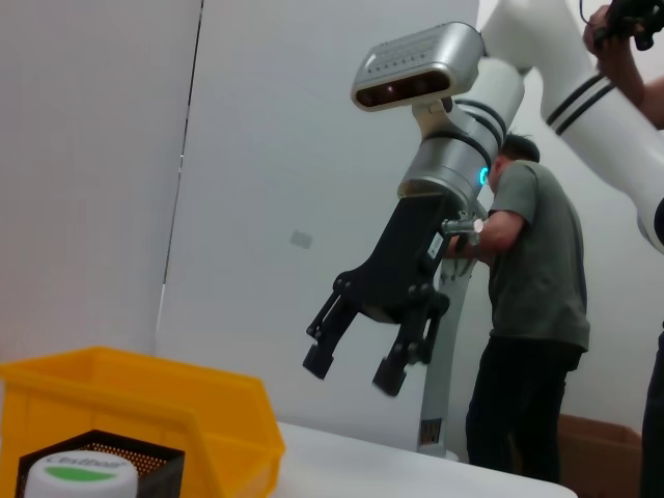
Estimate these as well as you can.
### Check whether the surface at x=578, y=430 lies at a greater depth than the surface at x=285, y=439. Yes or no?
Yes.

### I'm wondering how far the surface at x=393, y=134 is from the surface at x=74, y=378. Give it in cm. Round it.
53

### Which is closest to the camera between the surface at x=32, y=128 and the surface at x=307, y=340?
surface at x=32, y=128

### How far into the scene is the surface at x=74, y=378, counting from the camera, in cm? Round it.
61

### How far away does the surface at x=393, y=134 sit from the point where this was shot, in cm? Round it.
89

### Estimate how far from the lens the surface at x=161, y=182 is. Give it in cm. Round it.
90

